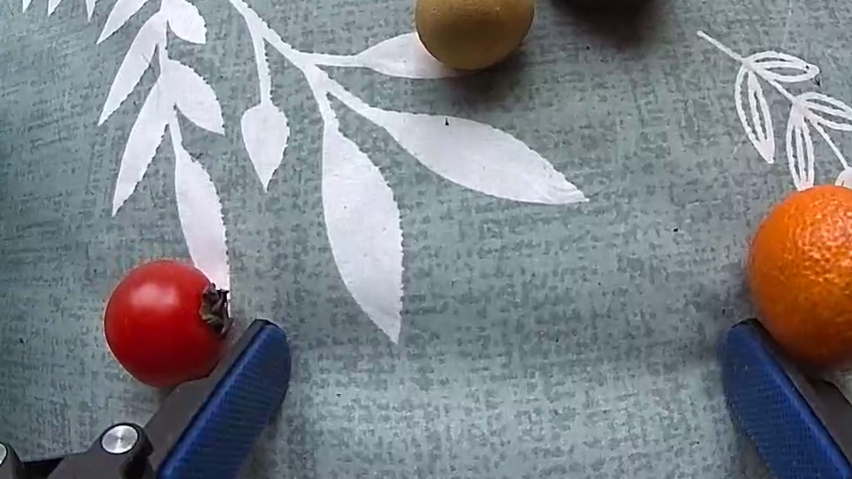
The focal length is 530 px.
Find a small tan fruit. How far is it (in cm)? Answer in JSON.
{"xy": [475, 13], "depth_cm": 11.4}
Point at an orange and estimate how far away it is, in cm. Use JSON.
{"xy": [832, 275], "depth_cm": 8.3}
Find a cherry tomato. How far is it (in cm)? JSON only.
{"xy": [163, 318], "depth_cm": 9.1}
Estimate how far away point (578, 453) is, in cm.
9.9
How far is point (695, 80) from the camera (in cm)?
13.0
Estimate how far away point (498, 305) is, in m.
0.112
